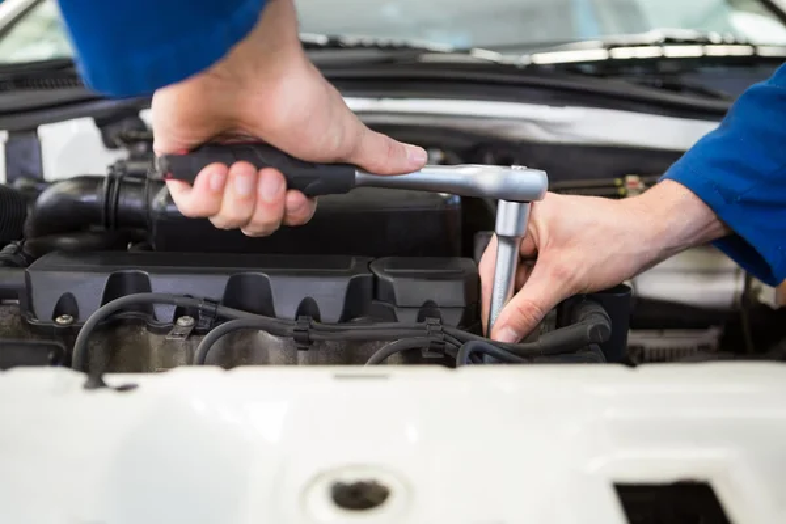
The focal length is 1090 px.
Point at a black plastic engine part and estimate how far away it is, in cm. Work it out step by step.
Position in the image: (248, 287)
Edges: (0, 279), (476, 287)
Apparent span = √((476 - 0)² + (287 - 279)²) = 476 px
True span ≈ 34.0 cm
Depth = focal length × true span / apparent span = 1090 × 34.0 / 476 = 77.9 cm
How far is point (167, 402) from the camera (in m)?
0.607
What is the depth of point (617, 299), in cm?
80.4
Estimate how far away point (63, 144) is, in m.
1.051
